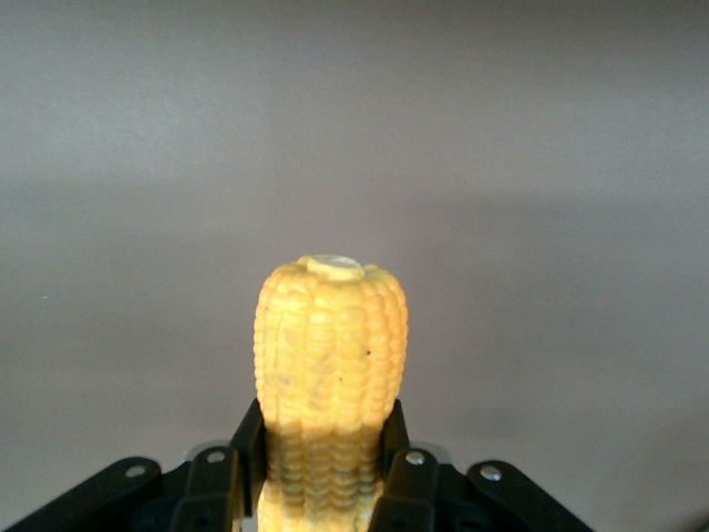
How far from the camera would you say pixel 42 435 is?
0.373 meters

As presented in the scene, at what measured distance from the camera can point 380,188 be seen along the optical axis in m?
0.317

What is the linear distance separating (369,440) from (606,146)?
11.28 inches

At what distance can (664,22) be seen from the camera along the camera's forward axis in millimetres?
287

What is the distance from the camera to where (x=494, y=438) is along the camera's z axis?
0.368 meters

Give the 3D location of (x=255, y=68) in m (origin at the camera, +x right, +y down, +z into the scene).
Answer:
(-0.071, -0.139, 0.298)

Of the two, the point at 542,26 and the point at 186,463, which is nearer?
the point at 186,463

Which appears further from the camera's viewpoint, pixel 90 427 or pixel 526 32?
pixel 90 427

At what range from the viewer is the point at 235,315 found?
0.343 m

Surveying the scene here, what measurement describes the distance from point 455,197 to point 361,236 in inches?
2.98

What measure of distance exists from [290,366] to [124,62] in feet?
0.937

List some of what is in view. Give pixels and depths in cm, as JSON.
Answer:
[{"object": "corn", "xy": [329, 344], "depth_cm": 11.9}]

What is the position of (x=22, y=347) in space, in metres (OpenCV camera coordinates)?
(-0.278, 0.066, 0.353)

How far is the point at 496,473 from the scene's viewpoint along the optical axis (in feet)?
0.348

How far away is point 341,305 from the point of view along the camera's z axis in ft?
0.394

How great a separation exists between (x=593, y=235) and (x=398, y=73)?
0.189m

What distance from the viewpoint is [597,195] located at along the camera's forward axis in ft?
1.036
